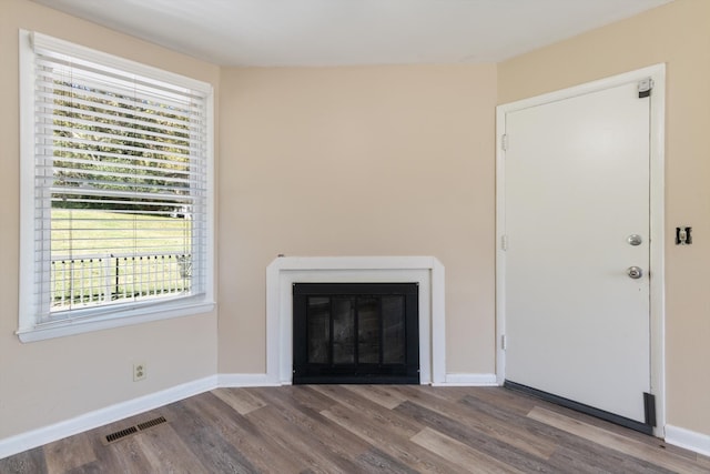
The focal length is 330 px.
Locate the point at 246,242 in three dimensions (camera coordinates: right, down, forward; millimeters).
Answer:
(-810, 42, 2453)

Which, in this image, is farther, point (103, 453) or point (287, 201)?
point (287, 201)

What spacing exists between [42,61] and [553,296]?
3327mm

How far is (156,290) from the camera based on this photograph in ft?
7.38

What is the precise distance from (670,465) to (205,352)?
277cm

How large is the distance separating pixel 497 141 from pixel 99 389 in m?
3.06

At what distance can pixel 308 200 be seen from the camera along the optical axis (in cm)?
245

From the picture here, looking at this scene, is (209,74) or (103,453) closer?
(103,453)

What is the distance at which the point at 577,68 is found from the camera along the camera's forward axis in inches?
81.1

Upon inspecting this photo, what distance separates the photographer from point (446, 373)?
2.44 m

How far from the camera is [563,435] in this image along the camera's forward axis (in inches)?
72.2

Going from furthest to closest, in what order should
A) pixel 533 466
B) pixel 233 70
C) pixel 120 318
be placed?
pixel 233 70
pixel 120 318
pixel 533 466

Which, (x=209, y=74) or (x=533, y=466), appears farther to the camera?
(x=209, y=74)

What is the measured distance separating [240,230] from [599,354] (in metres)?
2.51

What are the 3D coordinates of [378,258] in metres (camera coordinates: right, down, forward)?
(0.18, 0.16, 2.45)

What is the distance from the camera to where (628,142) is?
1887mm

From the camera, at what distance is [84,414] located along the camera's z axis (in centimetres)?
192

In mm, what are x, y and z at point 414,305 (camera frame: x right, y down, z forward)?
(445, 515, 2455)

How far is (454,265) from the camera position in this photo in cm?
245

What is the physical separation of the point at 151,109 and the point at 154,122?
0.09 meters

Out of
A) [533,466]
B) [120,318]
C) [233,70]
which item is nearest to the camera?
[533,466]

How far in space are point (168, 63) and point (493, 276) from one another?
2.71 meters

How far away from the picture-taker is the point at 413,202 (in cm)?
245
